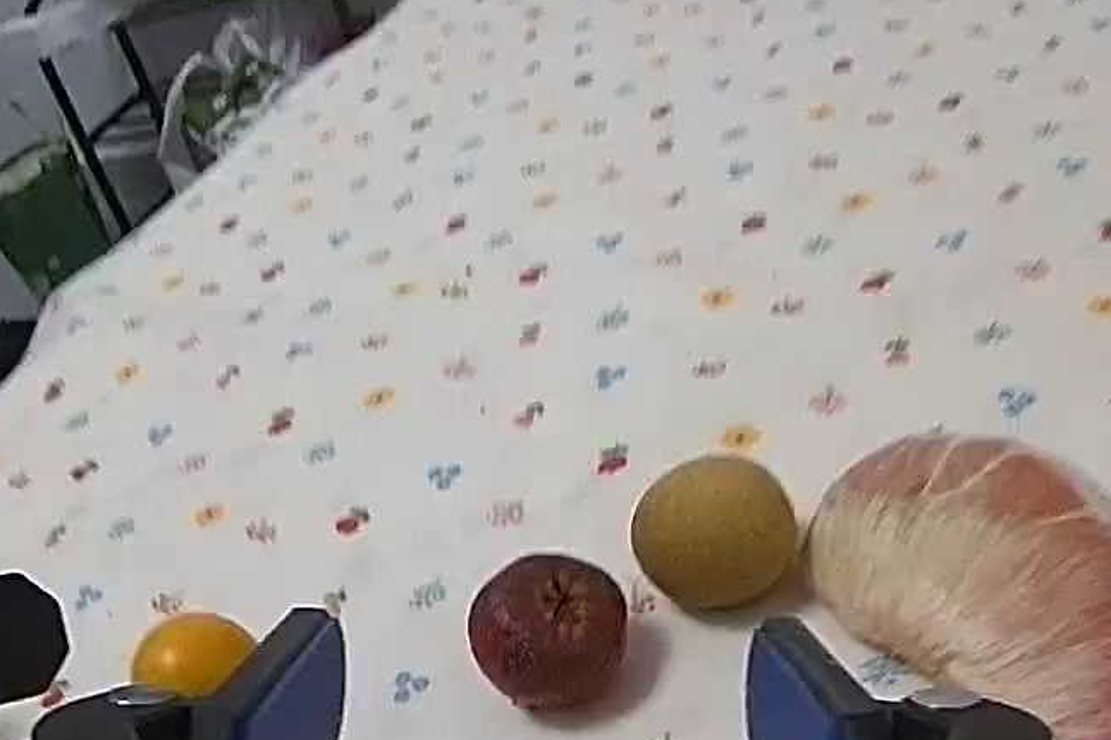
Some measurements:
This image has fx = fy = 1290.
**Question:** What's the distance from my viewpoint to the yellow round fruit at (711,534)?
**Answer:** 21 cm.

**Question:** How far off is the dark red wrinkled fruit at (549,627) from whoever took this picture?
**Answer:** 20 cm.

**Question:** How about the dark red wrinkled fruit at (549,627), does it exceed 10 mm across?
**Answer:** Yes.

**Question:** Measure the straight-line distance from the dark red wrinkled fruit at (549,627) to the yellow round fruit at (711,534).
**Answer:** 3 cm.

